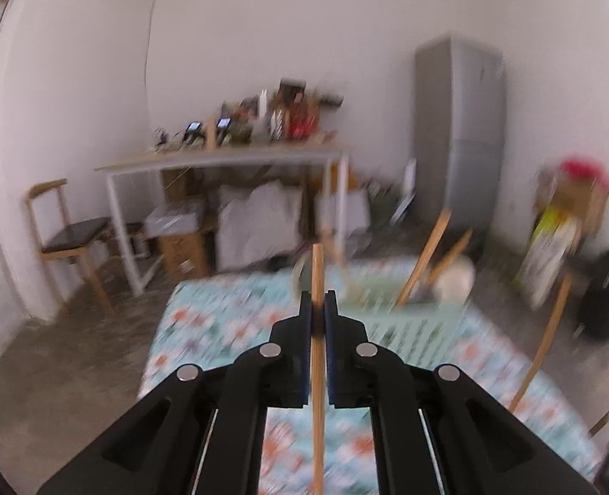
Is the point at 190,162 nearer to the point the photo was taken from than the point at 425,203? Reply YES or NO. YES
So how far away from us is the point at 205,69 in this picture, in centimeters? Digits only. 181
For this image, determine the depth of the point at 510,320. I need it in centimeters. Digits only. 100
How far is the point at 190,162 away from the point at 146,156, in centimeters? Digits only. 30
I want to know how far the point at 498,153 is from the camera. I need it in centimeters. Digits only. 164
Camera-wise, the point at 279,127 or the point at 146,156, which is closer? point at 146,156
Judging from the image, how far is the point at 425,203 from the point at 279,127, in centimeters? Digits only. 140
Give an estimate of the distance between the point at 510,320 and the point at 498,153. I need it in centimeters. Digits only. 142
